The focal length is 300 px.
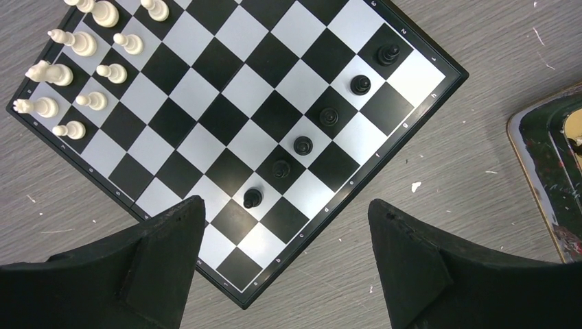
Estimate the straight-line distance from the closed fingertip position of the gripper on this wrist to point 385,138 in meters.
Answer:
0.128

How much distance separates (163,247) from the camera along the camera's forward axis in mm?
98

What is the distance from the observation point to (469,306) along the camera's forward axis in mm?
65

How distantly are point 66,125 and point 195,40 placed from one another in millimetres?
135

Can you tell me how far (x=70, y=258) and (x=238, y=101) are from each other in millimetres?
191

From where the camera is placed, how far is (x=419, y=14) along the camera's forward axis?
0.240 m

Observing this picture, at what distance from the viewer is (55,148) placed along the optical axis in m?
0.264

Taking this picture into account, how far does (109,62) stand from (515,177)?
0.361m

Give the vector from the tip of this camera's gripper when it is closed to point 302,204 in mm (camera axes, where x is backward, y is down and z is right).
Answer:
(-105, 15, 12)

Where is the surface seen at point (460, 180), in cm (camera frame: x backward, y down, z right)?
(-25.8, 1.3, 14.9)

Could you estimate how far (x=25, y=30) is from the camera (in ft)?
0.871

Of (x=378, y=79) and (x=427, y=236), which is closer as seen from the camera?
(x=427, y=236)

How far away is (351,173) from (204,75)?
14.5 centimetres

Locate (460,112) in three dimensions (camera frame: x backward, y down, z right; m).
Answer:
(-0.249, -0.045, 0.143)

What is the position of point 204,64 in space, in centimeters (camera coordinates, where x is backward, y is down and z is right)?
(-24.3, -8.3, -7.1)

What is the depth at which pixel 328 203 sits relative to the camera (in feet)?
0.830

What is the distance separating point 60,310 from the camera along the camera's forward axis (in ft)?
0.185

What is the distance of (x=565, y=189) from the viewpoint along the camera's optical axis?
21.6cm

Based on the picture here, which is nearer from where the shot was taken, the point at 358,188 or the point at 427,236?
the point at 427,236

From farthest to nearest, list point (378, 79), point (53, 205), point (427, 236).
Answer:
1. point (53, 205)
2. point (378, 79)
3. point (427, 236)

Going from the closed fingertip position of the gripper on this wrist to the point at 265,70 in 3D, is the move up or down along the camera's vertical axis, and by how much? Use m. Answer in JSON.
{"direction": "up", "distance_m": 0.095}

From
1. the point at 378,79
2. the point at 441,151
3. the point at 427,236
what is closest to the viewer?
the point at 427,236

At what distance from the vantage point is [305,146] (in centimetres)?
24.3

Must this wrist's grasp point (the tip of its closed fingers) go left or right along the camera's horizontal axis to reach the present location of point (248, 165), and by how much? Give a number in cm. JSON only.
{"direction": "left", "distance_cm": 3.3}

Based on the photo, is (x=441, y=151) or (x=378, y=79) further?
(x=441, y=151)

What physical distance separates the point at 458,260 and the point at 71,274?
0.083 m

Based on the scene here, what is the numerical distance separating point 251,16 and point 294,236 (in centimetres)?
18.5
